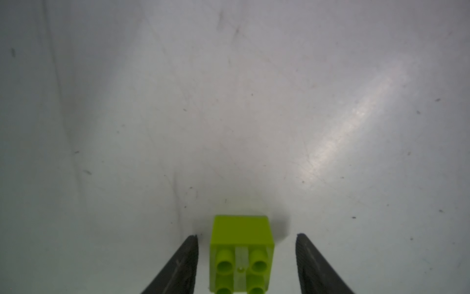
estimated depth of the green block seen at (242, 242) (millimeters) ... 73
